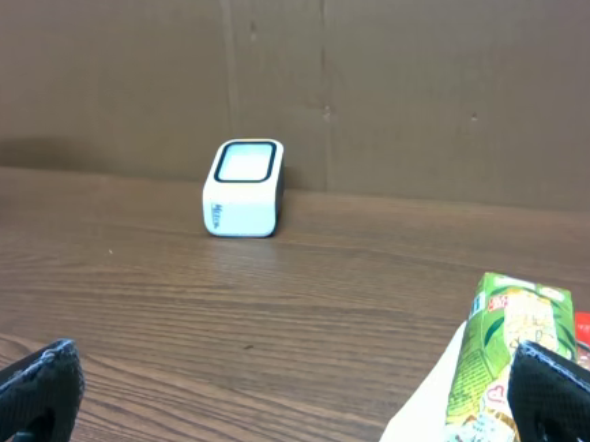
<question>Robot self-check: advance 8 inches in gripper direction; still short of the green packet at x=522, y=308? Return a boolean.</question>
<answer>false</answer>
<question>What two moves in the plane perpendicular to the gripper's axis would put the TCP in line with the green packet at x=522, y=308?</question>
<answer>right 5.3 inches, down 3.7 inches</answer>
